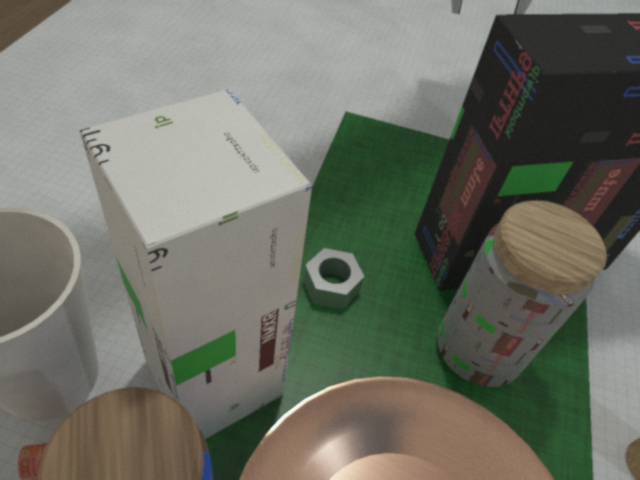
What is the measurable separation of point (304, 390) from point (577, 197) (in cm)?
22.7

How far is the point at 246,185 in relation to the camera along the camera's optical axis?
0.208 meters

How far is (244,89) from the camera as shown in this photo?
22.64 inches

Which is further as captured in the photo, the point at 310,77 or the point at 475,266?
the point at 310,77

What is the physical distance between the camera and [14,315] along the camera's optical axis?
34.3cm

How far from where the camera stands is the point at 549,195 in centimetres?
36.3

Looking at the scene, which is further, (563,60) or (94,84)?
(94,84)

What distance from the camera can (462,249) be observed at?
0.391 meters

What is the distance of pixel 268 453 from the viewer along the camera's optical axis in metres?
0.317

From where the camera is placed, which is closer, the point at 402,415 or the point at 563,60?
the point at 563,60

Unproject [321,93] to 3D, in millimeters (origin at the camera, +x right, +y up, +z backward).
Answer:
(2, 157, -585)

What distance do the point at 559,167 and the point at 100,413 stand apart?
29.1 centimetres

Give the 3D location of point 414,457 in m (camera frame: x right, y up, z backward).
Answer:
(0.059, -0.136, -0.341)

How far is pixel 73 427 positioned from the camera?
207 mm

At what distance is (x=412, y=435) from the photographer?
34.6cm

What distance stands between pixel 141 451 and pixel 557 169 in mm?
285

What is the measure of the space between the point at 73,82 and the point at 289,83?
220 mm
